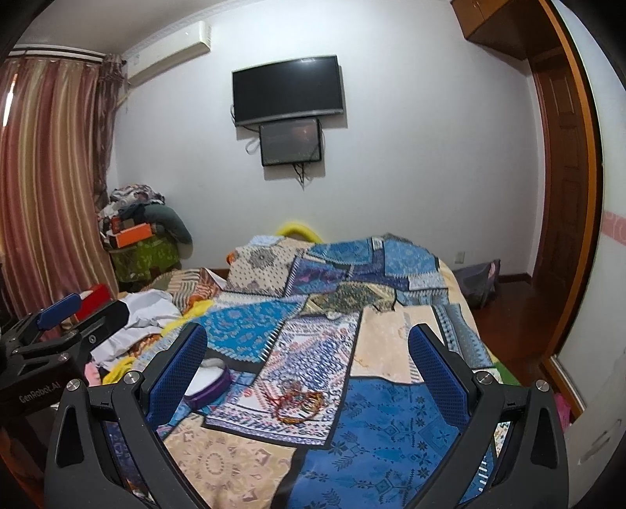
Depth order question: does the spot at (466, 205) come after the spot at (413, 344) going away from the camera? yes
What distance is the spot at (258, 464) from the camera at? approximately 7.1 in
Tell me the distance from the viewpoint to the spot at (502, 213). approximately 55.0 in
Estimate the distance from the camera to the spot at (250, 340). approximately 18.6 in
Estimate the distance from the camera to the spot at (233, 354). approximately 17.2 in
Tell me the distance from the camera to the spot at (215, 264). approximately 74.6 in
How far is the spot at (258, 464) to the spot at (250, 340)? approximately 11.9 in
